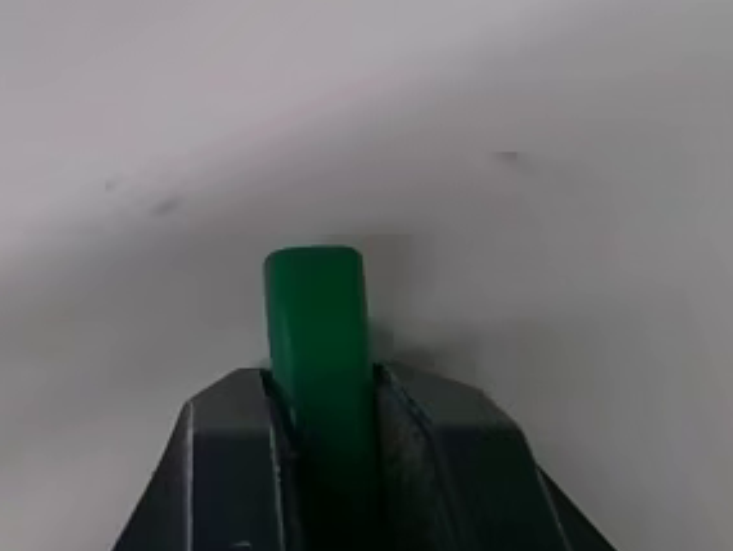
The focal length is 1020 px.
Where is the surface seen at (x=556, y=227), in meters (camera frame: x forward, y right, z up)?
(0.121, 0.021, 0.005)

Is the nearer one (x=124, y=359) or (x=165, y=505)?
(x=165, y=505)

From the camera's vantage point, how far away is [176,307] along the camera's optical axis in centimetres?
10.8

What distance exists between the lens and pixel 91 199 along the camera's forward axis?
11.5 centimetres

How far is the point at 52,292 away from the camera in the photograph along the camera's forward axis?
0.351 feet

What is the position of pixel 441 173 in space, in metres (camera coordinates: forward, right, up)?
(0.124, 0.008, 0.012)

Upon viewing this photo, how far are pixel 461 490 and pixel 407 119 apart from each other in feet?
0.217

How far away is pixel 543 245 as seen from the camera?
120 mm

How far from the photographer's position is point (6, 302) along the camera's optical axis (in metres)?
0.105

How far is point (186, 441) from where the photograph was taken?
77mm

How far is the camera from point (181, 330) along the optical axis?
4.16 inches

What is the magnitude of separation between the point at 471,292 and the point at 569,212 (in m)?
0.017

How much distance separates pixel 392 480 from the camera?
86 millimetres

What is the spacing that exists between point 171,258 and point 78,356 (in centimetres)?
1.6

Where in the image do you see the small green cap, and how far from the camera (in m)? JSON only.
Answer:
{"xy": [315, 341], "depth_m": 0.094}
